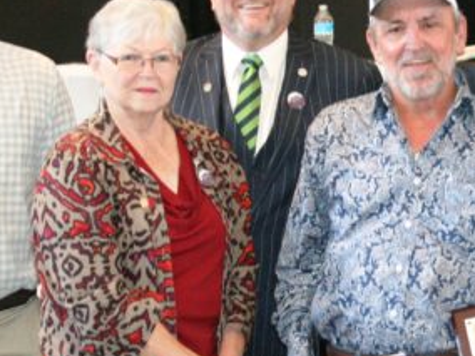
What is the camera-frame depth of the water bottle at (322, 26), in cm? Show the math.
Opposite edges: (324, 3), (324, 42)
Actual span across the view ≈ 14.7 cm
Apparent span = 42 - 3 = 39 px
Focal length ≈ 1310 px
Distance = focal length * actual span / apparent span = 1310 * 14.7 / 39 = 493.8 cm
